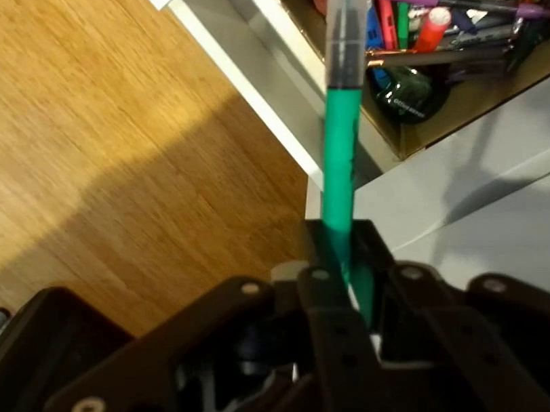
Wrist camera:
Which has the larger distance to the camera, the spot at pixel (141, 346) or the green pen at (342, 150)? the green pen at (342, 150)
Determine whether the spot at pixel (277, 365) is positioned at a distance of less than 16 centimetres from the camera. yes
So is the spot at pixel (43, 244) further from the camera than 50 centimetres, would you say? yes
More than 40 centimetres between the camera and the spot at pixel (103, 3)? yes
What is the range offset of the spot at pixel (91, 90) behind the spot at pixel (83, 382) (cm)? ~83 centimetres
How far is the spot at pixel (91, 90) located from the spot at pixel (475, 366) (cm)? ~94 centimetres
